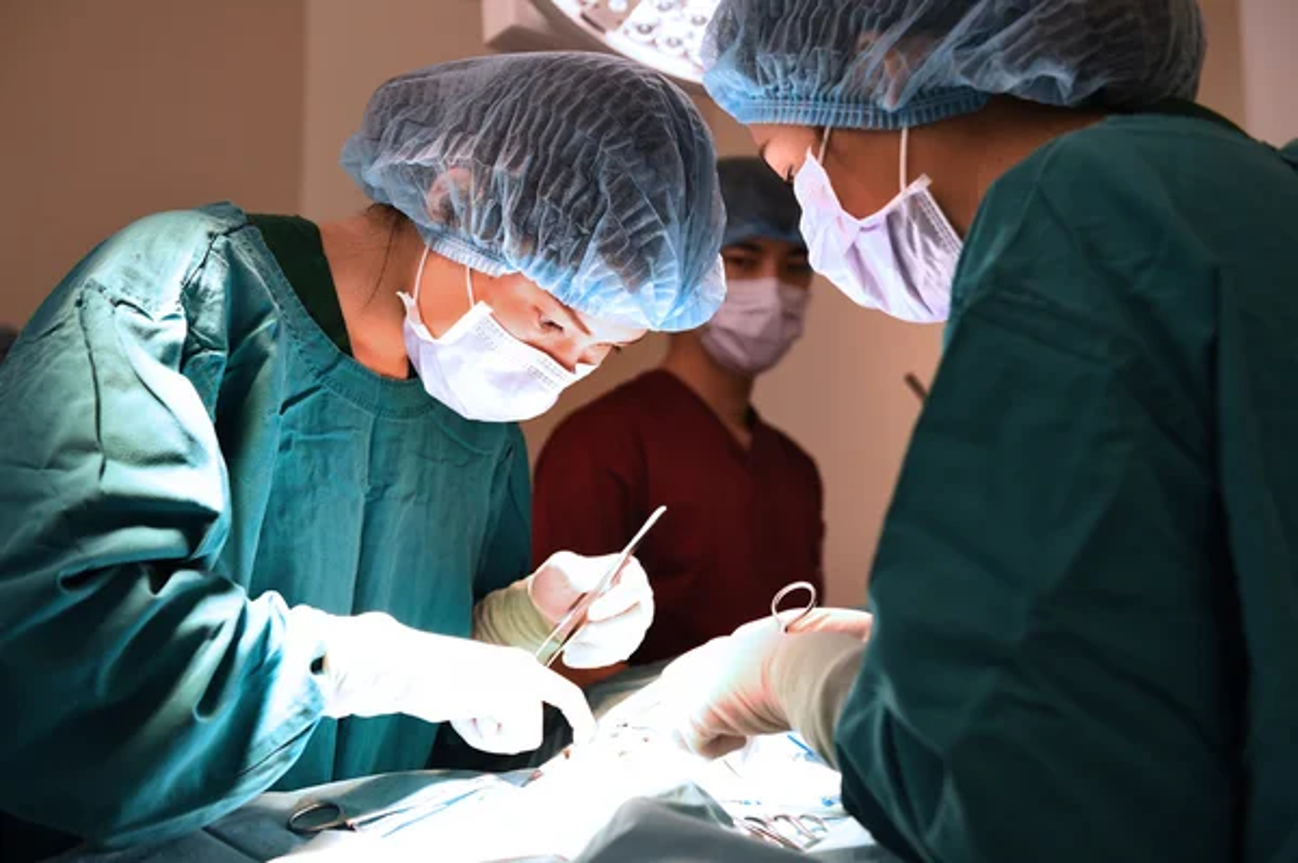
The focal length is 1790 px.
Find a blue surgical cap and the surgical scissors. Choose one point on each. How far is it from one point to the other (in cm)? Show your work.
Blue surgical cap: at (554, 180), depth ≈ 129.2 cm
Surgical scissors: at (364, 820), depth ≈ 117.9 cm
Difference in the image plane ≈ 45.3 cm
Depth difference = 129.2 - 117.9 = 11.3 cm
Distance = sqrt(difference in the image plane^2 + depth difference^2) = sqrt(45.3^2 + 11.3^2) = 46.7 cm
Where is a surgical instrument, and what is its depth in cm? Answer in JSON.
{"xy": [589, 600], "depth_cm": 137.1}
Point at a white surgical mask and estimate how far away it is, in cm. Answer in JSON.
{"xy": [881, 245], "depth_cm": 119.1}
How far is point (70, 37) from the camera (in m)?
1.540
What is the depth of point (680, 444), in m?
1.881
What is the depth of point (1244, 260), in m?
0.907
